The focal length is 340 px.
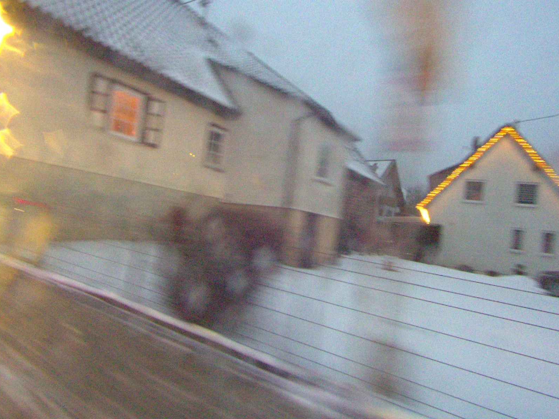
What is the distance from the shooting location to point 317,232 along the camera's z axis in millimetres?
11252

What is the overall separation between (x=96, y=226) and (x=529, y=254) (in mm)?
21839

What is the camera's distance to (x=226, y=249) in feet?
12.5

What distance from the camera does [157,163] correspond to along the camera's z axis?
9908mm

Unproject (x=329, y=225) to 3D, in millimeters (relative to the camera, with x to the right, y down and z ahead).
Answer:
(1744, 522, 12004)

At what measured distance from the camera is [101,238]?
346 inches

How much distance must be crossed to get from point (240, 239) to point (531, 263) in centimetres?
2170

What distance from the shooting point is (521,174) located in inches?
783

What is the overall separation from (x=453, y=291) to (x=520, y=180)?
15287mm

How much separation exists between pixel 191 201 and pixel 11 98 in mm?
4906

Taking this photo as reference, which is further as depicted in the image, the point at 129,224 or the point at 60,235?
the point at 129,224

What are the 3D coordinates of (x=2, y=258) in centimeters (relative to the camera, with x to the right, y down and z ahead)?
(-498, 85, 640)

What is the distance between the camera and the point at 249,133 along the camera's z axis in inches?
451

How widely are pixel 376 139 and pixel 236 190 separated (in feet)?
31.0

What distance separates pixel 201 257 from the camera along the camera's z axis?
395 cm

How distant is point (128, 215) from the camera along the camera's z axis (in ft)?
30.6

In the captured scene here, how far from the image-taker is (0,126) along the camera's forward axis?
7.17m

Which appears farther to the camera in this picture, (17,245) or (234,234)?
(17,245)

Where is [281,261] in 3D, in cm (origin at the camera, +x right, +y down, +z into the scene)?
(2, 52, 364)

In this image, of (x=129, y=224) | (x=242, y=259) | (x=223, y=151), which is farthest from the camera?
(x=223, y=151)

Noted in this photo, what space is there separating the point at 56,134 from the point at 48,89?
0.92 metres

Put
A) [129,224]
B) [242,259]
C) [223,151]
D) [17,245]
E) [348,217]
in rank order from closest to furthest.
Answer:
[242,259] < [17,245] < [129,224] < [223,151] < [348,217]

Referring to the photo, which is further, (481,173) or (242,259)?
(481,173)
